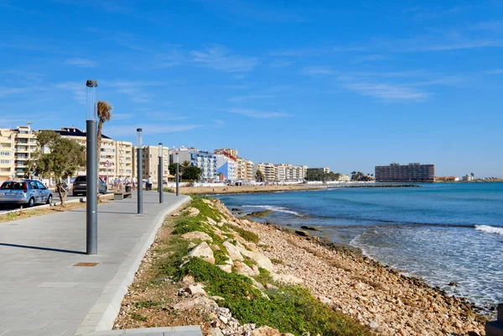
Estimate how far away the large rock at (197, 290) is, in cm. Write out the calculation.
Endpoints: (184, 289), (204, 289)
True span ~ 27.2 cm
Span in the image = 204 - 184 = 20 px
Focal length ~ 420 px
Distance from the camera = focal length * true span / span in the image = 420 * 27.2 / 20 = 571.2 cm
